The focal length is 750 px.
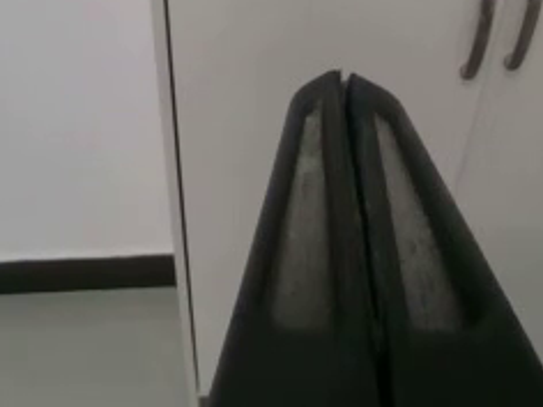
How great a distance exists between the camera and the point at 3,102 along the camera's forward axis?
96.3 cm

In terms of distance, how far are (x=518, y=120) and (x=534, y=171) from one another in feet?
0.247

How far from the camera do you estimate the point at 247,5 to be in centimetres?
53.4

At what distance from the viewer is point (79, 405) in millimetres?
1133

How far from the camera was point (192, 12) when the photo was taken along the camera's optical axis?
1.747 feet

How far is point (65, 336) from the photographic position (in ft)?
3.929

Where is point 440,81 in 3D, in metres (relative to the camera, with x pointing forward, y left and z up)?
(0.612, -0.139, 0.101)

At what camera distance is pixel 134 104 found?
98.7cm

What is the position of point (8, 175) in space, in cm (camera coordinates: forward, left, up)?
(106.2, 37.1, 4.1)

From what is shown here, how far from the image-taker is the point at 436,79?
0.611m

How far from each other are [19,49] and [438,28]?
551 mm

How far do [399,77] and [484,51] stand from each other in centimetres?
7.0

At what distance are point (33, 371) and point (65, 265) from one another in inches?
6.45

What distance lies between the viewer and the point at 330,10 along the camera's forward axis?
0.547 meters

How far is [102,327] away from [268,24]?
784 mm

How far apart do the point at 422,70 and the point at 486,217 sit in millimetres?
222

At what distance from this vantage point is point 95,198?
3.658ft

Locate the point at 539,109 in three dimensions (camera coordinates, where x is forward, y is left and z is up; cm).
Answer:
(65.7, -23.8, 8.4)
